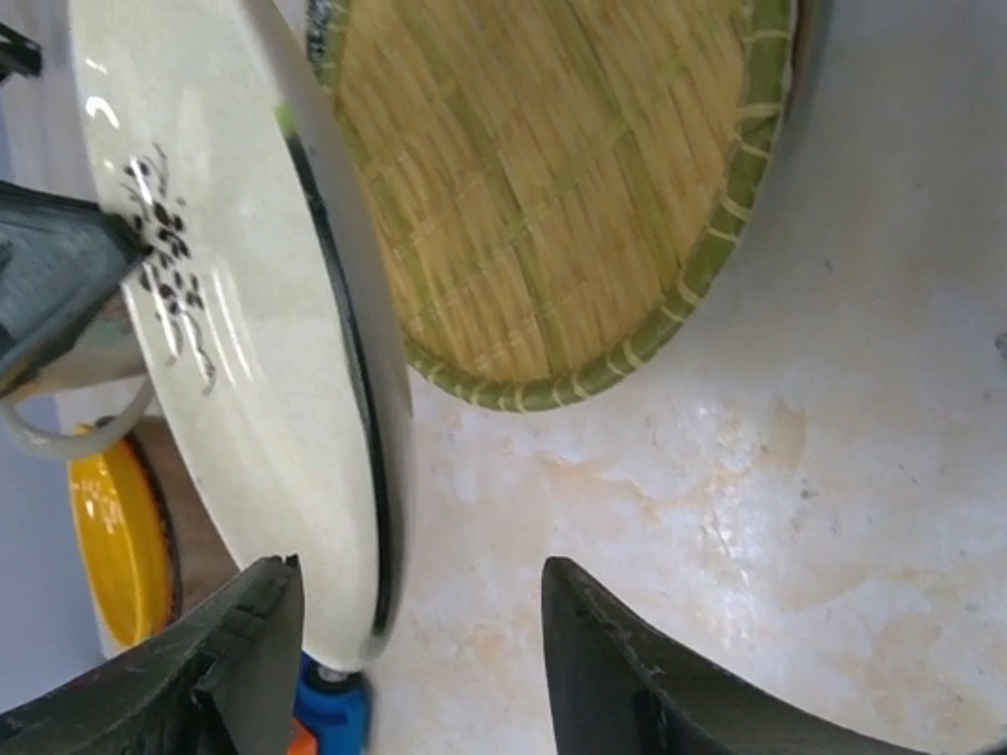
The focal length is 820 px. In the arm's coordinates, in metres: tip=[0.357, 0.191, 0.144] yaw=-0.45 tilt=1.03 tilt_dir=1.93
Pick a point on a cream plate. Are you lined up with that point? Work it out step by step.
Cream plate: pixel (256, 292)
Where the gripper would land if lowered straight down: (769, 468)
Error right in the picture ≈ -0.066 m
Error up in the picture ≈ 0.047 m
Picture right, in the arm's axes = (cos(yaw), sin(yaw)) = (cos(-0.45), sin(-0.45)) = (0.900, -0.435)
Picture up, in the arm's axes = (-sin(yaw), cos(yaw)) = (0.435, 0.900)
Move = error right × picture right + error up × picture up = -0.066 × (0.900, -0.435) + 0.047 × (0.435, 0.900) = (-0.039, 0.071) m
Target = tip + move = (0.357, 0.191) + (-0.039, 0.071) = (0.318, 0.262) m
Length of the move = √((-0.039)² + 0.071²) = 0.081 m
Lined up (within 0.02 m)? 0.081 ≥ 0.02, so no
